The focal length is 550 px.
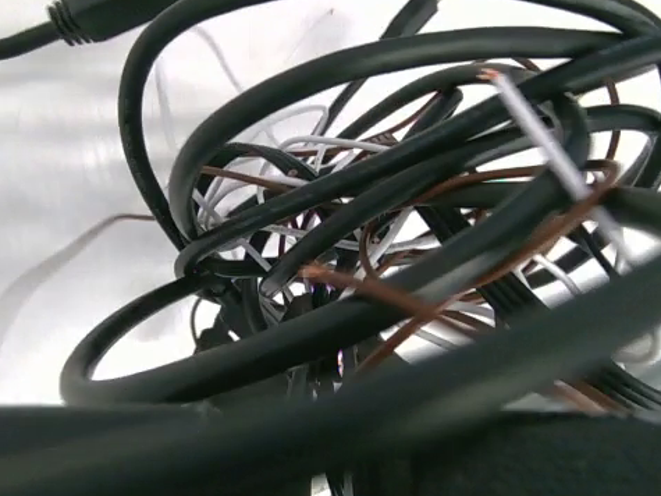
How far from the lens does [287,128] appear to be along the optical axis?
0.266 meters

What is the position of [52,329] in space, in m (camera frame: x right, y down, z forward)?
(-0.124, 0.036, 0.236)

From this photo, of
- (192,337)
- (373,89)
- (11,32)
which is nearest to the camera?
(11,32)

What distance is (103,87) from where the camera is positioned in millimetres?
241

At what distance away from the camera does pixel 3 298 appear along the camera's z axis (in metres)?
0.226

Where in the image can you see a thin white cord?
(540, 134)

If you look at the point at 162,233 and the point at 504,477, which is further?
the point at 162,233

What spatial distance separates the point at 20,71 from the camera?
0.739ft

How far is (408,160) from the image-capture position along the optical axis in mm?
119

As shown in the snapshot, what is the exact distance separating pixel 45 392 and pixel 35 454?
0.238 m

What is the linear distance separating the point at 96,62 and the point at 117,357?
135 mm

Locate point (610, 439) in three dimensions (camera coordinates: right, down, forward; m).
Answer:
(0.016, 0.011, 0.032)

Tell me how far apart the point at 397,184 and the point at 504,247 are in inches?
1.34

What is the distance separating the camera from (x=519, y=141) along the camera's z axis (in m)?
0.114

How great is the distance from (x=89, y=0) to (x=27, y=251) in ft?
0.351

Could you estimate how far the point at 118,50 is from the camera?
244mm

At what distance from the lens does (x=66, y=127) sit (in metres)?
0.235
